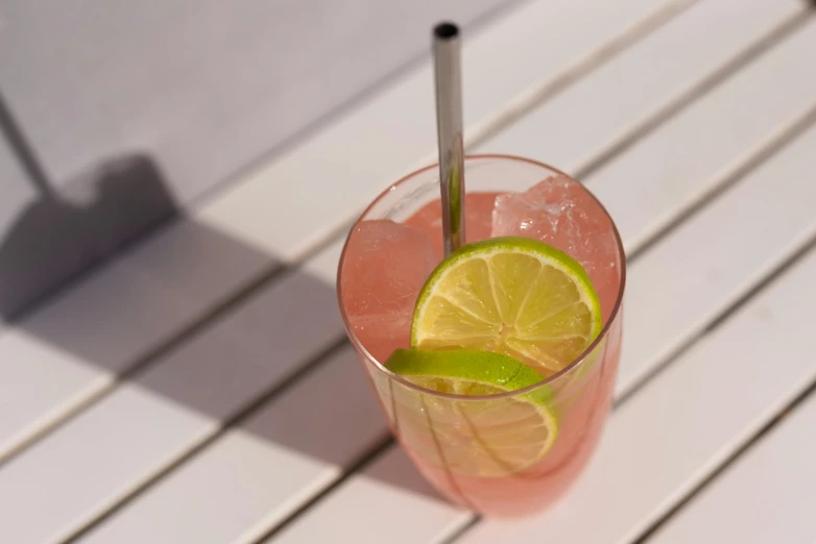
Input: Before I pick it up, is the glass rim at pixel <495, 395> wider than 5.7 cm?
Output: yes
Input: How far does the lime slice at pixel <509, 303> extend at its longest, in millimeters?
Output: 52 mm
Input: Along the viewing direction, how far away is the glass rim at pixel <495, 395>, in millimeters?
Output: 374 mm
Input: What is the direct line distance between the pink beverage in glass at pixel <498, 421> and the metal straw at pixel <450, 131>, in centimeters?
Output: 8.8 cm
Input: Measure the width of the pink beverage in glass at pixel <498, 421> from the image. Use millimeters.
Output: 80 mm
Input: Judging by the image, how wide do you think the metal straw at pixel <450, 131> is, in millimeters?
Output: 6 mm
